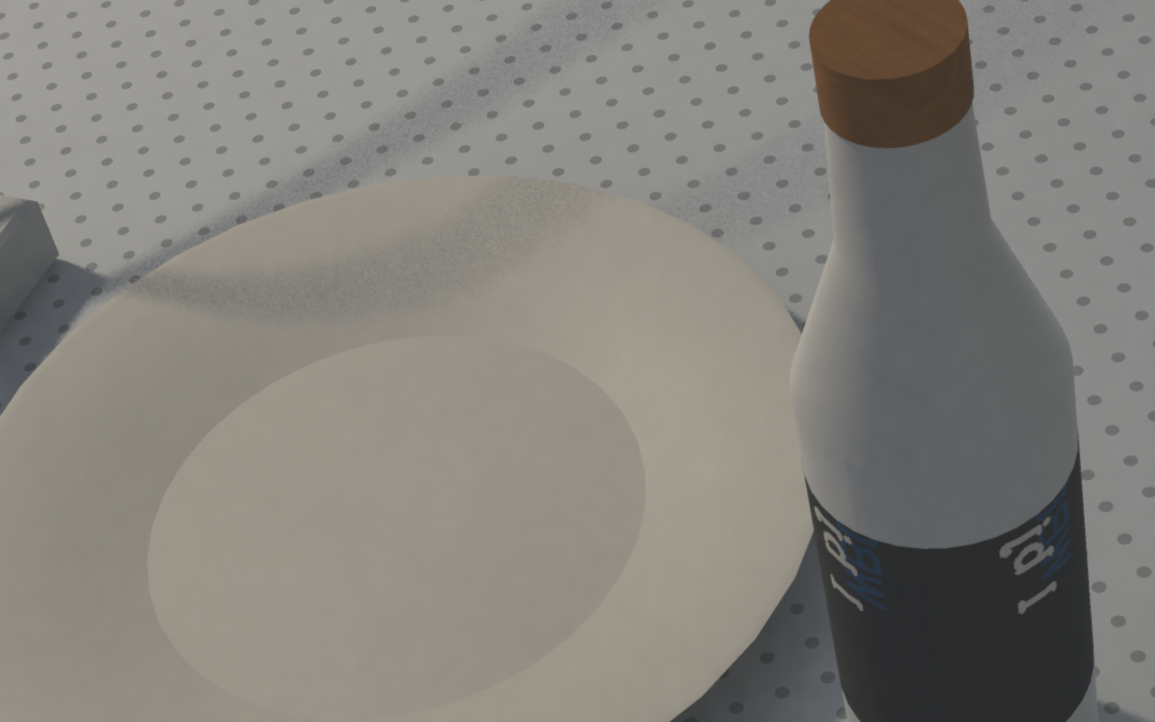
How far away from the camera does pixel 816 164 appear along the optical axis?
85.3 centimetres

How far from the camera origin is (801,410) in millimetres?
586

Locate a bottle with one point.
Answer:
[935, 402]

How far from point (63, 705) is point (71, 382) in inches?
4.74

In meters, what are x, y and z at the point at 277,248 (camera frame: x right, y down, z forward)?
(-0.091, -0.034, 0.843)

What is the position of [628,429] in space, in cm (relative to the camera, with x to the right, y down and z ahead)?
(1.4, 1.9, 78.2)

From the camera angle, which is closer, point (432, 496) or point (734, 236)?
point (432, 496)

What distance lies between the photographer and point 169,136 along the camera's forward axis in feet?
3.02

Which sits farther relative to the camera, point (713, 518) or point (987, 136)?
point (987, 136)

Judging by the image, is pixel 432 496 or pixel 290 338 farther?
pixel 290 338

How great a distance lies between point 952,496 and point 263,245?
32.6 centimetres

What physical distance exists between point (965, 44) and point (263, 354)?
350 millimetres

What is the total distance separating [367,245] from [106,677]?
0.548ft

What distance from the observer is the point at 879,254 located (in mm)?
549

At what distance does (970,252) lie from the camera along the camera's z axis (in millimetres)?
552

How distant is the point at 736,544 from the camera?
2.399 ft

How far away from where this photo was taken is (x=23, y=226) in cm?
86.3

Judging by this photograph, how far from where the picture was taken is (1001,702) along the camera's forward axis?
2.047ft
